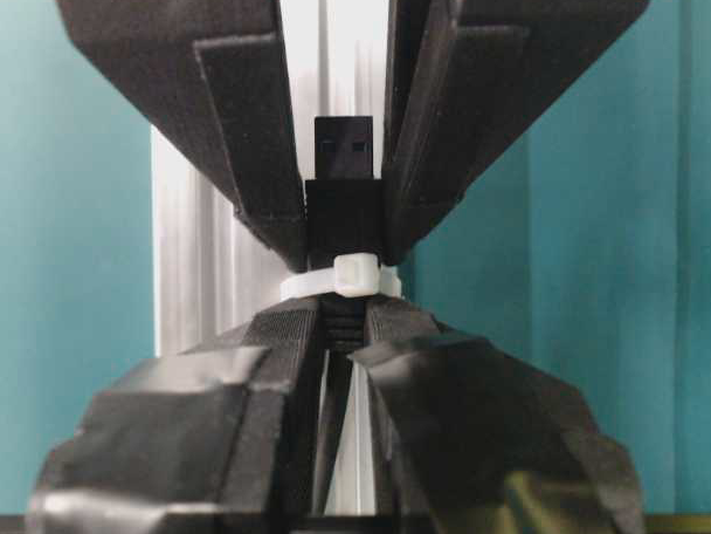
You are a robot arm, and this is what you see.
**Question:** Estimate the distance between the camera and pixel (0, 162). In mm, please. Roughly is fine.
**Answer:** Maybe 209mm.

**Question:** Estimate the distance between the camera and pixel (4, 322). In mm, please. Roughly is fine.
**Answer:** Maybe 209mm.

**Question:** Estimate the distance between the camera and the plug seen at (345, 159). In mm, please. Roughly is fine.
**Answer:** Maybe 154mm.

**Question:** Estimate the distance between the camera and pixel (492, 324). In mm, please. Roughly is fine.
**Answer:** Maybe 223mm.

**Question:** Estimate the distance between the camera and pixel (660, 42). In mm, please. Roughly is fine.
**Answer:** Maybe 230mm.

